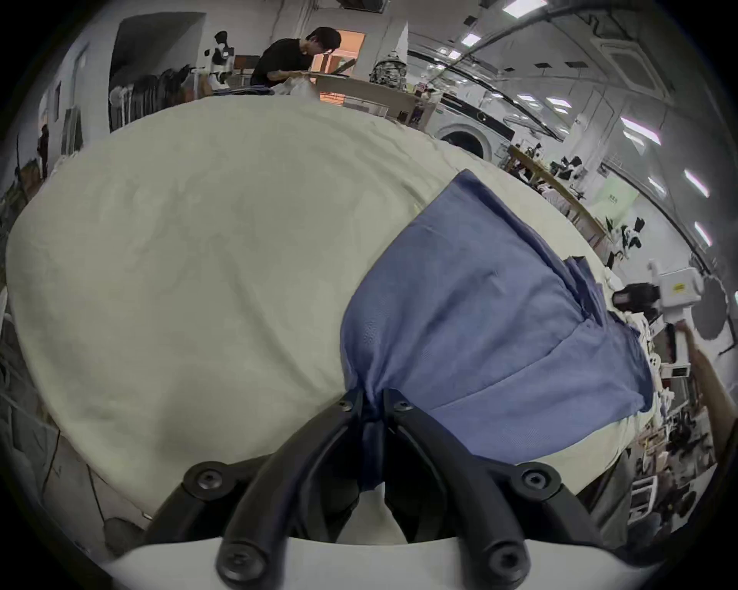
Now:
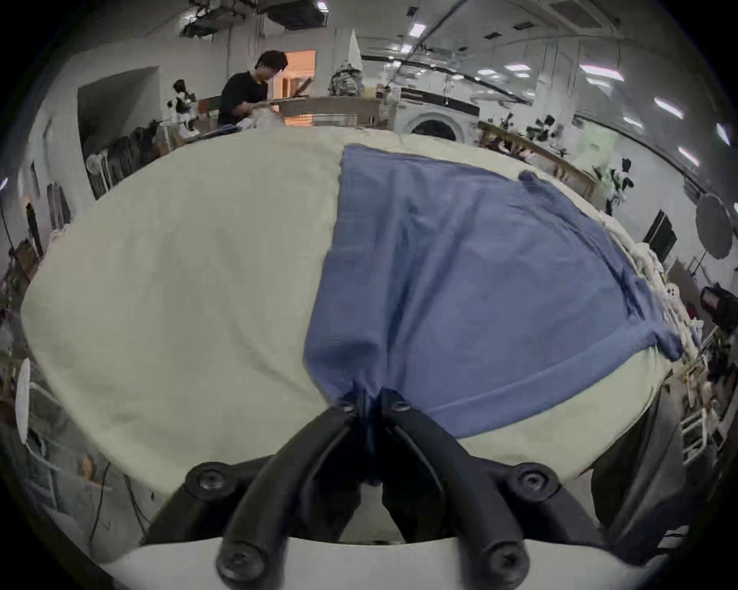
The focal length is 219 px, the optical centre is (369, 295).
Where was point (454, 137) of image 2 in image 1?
[482, 155]
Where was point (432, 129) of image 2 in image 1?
[461, 140]
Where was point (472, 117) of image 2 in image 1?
[504, 139]
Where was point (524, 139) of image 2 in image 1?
[547, 173]
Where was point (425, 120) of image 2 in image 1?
[458, 130]
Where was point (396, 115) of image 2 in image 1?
[430, 118]
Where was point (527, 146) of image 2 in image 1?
[547, 180]
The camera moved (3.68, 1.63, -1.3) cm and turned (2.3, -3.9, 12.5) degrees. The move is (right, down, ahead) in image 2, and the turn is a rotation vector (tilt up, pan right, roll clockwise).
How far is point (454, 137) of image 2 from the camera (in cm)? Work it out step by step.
Same point in image 1: (482, 155)
Lens distortion: too large to triangulate
Depth by eye ≈ 122.5 cm
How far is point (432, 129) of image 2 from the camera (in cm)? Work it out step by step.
Same point in image 1: (461, 140)
Lens distortion: too large to triangulate
Depth by eye ≈ 120.3 cm
